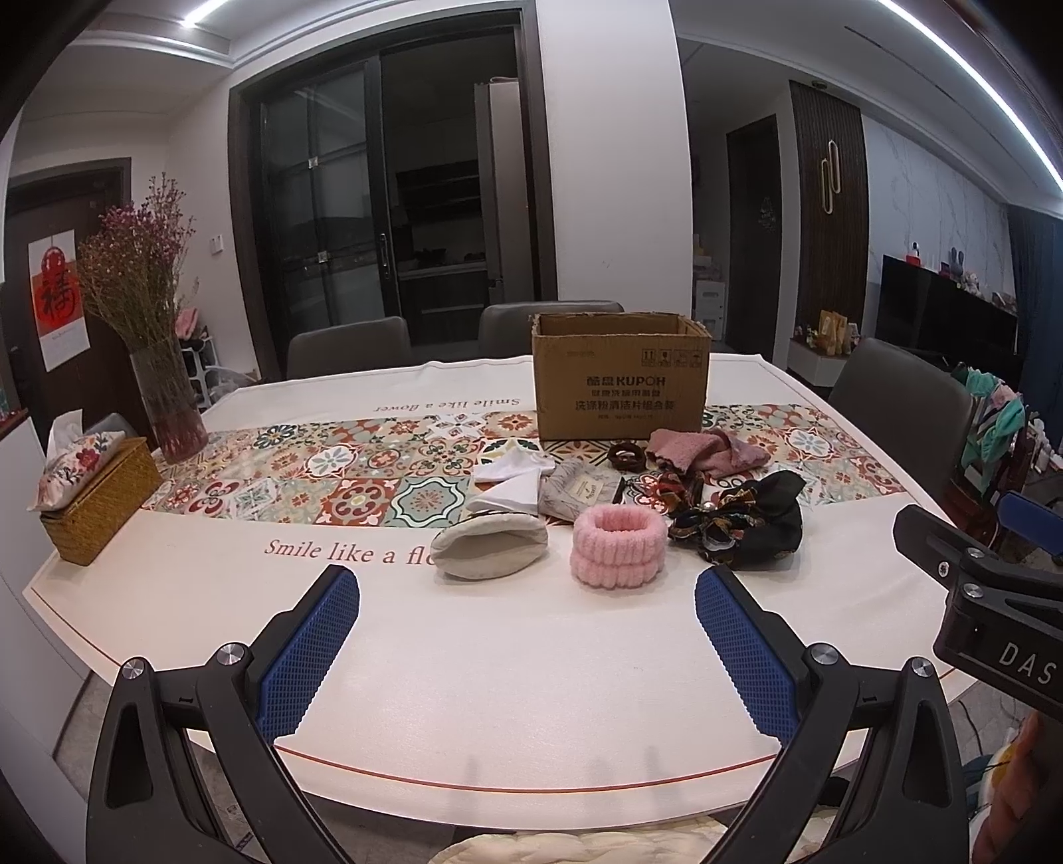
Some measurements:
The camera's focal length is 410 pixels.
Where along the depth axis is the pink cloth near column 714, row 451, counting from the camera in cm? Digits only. 48.1
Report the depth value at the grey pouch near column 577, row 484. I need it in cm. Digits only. 45.1
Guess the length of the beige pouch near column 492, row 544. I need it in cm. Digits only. 10.7
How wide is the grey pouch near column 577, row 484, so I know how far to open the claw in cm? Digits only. 7.7
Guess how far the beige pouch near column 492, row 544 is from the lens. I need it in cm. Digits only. 36.5
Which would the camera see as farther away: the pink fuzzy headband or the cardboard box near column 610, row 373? cardboard box
